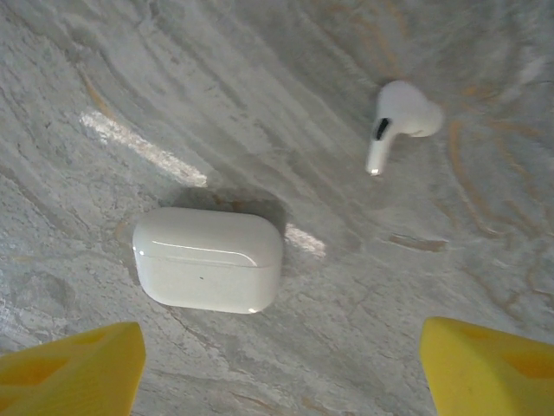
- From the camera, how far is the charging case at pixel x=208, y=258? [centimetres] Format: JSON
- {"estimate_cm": 12.8}
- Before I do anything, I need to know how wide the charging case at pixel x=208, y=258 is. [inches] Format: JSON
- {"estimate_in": 2.3}
